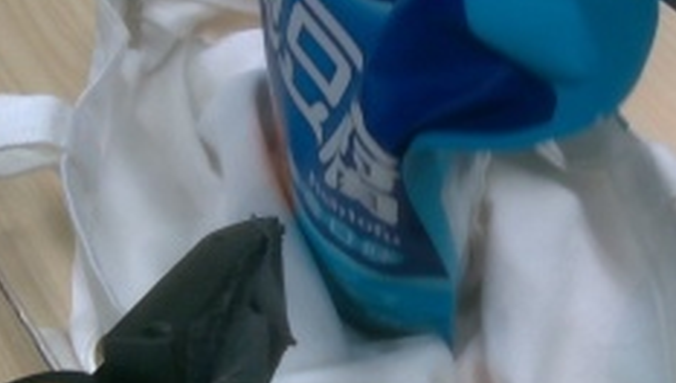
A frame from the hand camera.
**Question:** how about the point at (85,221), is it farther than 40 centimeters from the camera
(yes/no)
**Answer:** No.

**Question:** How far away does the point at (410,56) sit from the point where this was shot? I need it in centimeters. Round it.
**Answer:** The camera is 14 centimeters from the point at (410,56).

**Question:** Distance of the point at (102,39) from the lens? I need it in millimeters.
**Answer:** Around 313 millimeters.

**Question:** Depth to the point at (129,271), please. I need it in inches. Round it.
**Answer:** 12 inches, roughly.

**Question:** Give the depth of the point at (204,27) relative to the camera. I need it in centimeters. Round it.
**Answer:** Approximately 35 centimeters.

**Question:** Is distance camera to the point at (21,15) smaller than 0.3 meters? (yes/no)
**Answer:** No.

